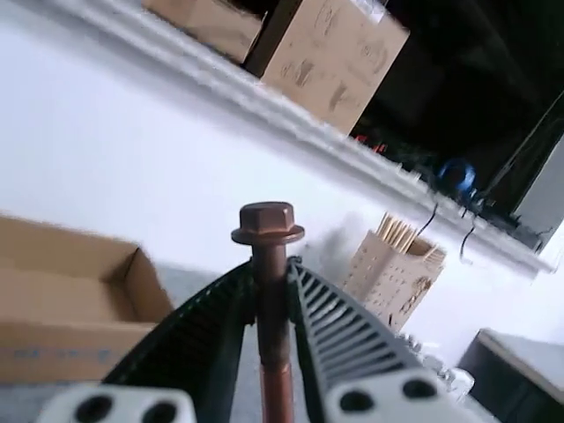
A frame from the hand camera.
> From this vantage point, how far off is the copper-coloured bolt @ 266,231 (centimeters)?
11.6 cm or so.
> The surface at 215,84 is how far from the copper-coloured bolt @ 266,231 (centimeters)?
44.9 cm
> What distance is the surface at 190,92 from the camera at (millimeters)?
Looks like 469 mm.
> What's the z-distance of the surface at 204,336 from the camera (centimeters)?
9.5 cm from the camera.
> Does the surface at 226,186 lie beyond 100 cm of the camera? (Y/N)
N
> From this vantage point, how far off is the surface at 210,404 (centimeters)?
Close to 7.7 cm.
